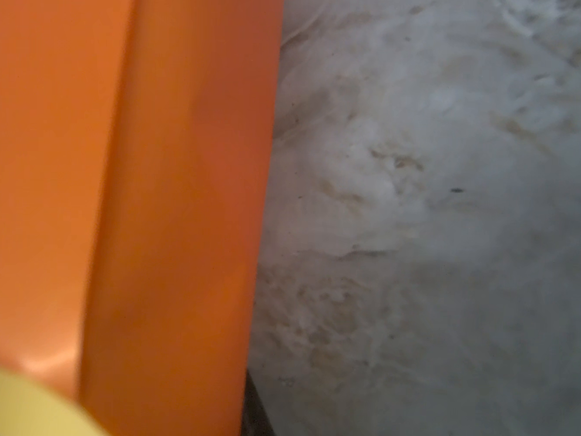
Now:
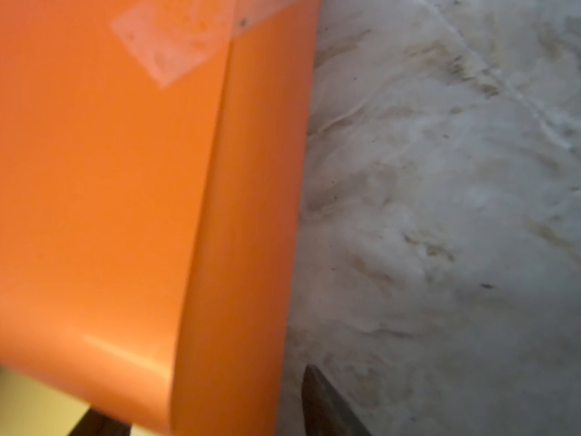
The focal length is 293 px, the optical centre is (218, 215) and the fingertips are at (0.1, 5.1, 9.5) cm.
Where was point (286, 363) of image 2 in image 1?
[259, 303]
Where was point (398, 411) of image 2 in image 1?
[376, 331]
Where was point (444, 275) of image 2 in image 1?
[413, 186]
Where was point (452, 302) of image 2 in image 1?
[424, 212]
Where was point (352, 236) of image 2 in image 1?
[317, 159]
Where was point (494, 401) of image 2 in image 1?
[470, 304]
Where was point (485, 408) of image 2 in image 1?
[461, 313]
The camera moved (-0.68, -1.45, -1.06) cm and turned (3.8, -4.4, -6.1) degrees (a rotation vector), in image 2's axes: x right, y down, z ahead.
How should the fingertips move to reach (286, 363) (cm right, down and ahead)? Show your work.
In image 1: (259, 303)
Lens distortion: small, but non-square pixels can throw off triangulation
Estimated depth ≈ 10.8 cm
Right of the camera ≈ 2.5 cm
Down from the camera ≈ 5.1 cm
From the fingertips = (right, down, depth) − fingertips = (2.5, 5.1, 10.8) − (0.1, 5.1, 9.5) = (2.4, 0.0, 1.3) cm
Between the fingers? maybe
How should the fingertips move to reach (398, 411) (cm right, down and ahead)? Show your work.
In image 1: (376, 331)
Lens distortion: small, but non-square pixels can throw off triangulation
Estimated depth ≈ 9.5 cm
Right of the camera ≈ 5.8 cm
Down from the camera ≈ 5.9 cm
From the fingertips = (right, down, depth) − fingertips = (5.8, 5.9, 9.5) − (0.1, 5.1, 9.5) = (5.7, 0.8, 0.0) cm
Between the fingers? no
